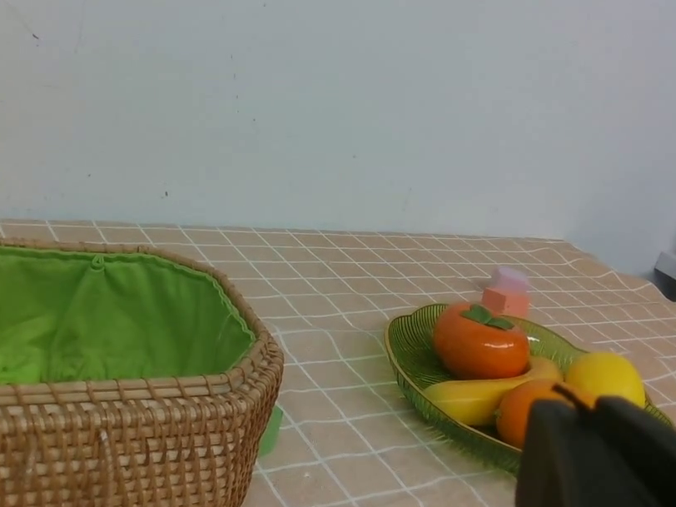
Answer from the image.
Taking depth into account, what's the distance between the point at (x=438, y=168) and the point at (x=276, y=299)?
=> 0.376 m
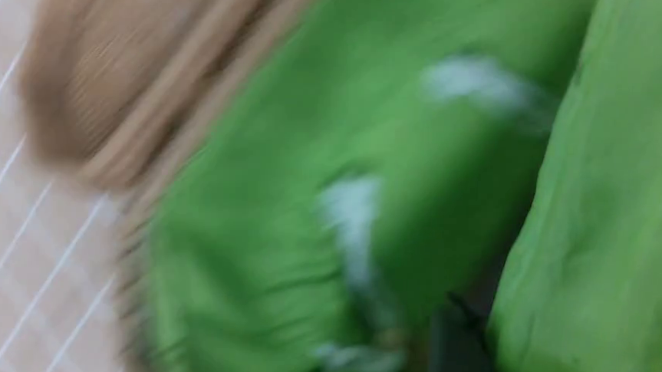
Taking depth into account, what's the distance between the point at (x=133, y=77) and the point at (x=96, y=285)?
=> 0.152 m
